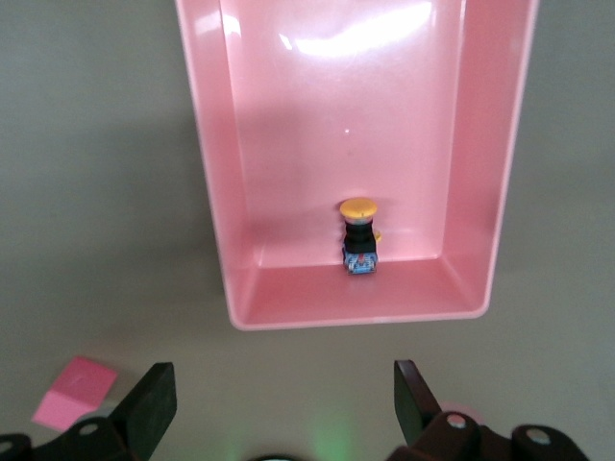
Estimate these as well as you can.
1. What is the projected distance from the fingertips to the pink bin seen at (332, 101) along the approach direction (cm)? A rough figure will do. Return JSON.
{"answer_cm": 22}
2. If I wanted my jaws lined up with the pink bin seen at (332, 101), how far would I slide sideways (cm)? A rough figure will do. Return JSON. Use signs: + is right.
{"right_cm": 3}
